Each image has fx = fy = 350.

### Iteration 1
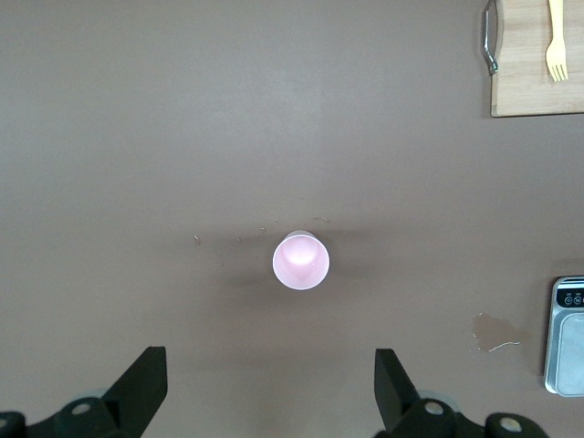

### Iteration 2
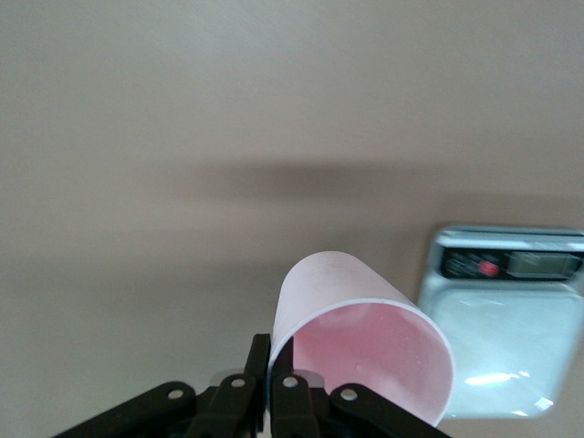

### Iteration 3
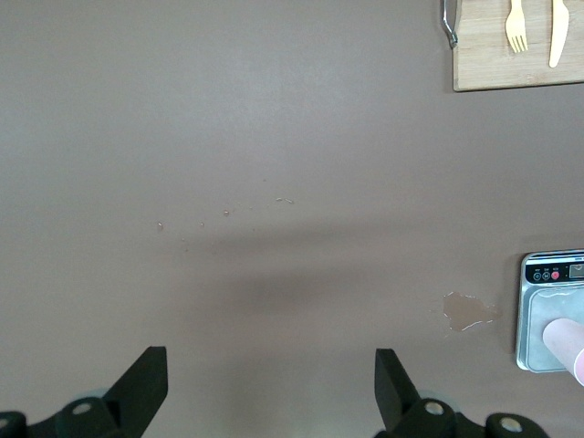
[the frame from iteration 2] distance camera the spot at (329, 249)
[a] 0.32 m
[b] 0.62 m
[a] 0.32 m
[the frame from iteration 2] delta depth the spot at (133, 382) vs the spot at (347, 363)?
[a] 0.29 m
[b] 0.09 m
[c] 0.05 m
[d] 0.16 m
[d] 0.16 m
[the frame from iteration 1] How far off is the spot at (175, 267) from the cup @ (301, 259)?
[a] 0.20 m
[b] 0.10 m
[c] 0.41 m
[a] 0.20 m
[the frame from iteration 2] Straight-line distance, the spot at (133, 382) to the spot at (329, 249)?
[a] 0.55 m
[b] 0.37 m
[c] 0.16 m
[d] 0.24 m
[d] 0.24 m
